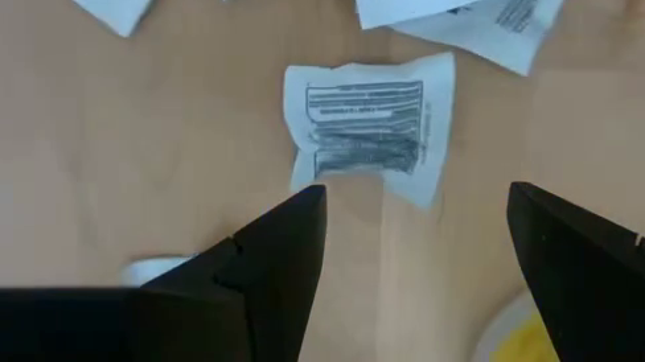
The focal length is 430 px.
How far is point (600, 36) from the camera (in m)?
0.129
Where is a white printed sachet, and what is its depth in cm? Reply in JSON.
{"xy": [368, 111], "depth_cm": 12.9}
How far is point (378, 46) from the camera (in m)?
0.125
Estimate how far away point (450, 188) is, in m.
0.144
